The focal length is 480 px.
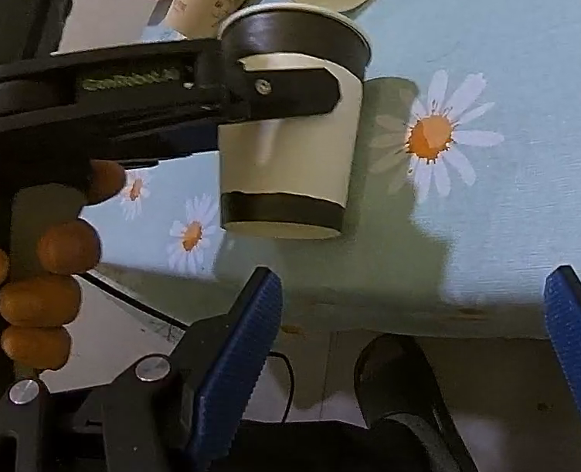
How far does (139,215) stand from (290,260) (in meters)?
0.21

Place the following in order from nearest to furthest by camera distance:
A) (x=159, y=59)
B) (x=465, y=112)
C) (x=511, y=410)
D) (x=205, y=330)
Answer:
1. (x=205, y=330)
2. (x=159, y=59)
3. (x=465, y=112)
4. (x=511, y=410)

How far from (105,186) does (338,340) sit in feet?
2.05

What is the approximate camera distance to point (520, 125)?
171mm

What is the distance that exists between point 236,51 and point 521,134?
125 millimetres

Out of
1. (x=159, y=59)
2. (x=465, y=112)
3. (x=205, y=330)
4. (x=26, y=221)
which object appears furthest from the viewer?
(x=465, y=112)

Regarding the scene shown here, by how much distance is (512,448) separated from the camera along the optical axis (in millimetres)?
509

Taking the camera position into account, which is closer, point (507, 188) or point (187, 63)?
point (187, 63)

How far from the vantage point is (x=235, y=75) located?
151 mm

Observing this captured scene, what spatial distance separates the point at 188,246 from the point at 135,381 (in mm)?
249

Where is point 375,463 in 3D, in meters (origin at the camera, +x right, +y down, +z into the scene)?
(0.076, 0.247, 0.465)

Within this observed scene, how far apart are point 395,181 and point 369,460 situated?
36.8 cm

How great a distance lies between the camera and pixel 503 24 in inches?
7.41

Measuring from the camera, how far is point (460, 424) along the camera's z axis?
56.9 centimetres

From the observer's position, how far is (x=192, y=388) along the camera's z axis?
8.3cm

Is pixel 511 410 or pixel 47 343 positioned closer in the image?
pixel 47 343

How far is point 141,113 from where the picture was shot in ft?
0.42

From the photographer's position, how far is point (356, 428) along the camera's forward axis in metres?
0.51

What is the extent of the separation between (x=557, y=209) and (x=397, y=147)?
86 mm

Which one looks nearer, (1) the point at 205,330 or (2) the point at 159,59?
(1) the point at 205,330

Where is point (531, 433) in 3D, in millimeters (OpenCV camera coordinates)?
(276, 258, 497)

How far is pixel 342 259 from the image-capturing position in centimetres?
22.3

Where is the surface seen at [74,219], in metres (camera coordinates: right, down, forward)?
(-0.081, -0.003, 0.164)
